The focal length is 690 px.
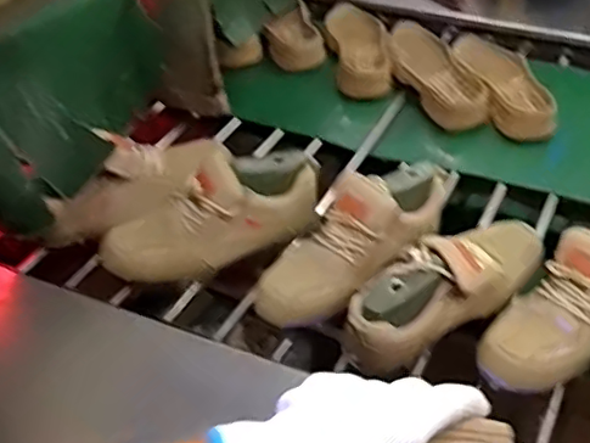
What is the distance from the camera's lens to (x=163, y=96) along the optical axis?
1019mm

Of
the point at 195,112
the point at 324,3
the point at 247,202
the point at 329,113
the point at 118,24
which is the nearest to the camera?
the point at 247,202

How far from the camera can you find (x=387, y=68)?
3.617ft

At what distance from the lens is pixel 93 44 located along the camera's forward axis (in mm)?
896

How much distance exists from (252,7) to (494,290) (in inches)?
26.83

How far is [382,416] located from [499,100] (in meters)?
0.69

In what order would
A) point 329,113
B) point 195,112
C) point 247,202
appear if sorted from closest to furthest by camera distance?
point 247,202 < point 195,112 < point 329,113

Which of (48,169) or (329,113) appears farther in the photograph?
(329,113)

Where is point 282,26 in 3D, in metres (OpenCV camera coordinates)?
(-0.020, -0.335, 1.196)

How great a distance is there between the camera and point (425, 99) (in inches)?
41.51

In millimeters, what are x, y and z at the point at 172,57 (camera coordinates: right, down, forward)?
(-168, -226, 975)

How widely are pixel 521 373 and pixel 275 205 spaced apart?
0.34 meters

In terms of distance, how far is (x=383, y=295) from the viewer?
0.66 meters

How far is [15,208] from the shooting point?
0.79 m

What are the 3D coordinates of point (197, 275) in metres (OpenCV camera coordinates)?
(-0.113, 0.064, 0.820)

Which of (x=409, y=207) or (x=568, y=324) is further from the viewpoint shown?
(x=409, y=207)

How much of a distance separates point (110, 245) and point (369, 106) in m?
0.53

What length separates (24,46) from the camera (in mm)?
823

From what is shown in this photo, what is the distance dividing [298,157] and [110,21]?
0.31 m

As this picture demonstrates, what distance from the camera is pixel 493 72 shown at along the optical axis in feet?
3.58

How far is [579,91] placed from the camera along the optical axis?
3.510 ft

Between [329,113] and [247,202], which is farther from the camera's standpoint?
[329,113]

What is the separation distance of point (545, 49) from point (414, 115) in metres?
0.29
